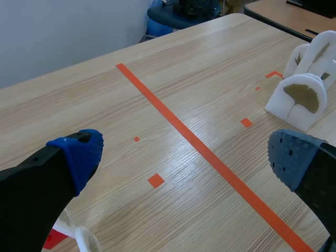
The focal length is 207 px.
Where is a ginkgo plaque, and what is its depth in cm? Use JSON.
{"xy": [302, 97], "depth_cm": 37.0}
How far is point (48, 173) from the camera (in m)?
0.076
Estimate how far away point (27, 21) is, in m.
0.996
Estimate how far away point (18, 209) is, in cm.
6.4
